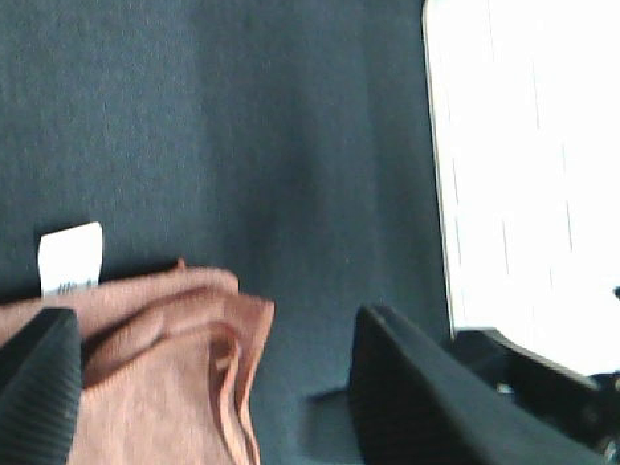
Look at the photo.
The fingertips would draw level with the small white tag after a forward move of 12.7 centimetres.
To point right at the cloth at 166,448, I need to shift 1.9 centimetres to the left and 13.9 centimetres down.
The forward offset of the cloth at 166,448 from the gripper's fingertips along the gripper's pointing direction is 12.6 centimetres.
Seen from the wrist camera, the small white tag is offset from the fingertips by 5.5 centimetres to the left.
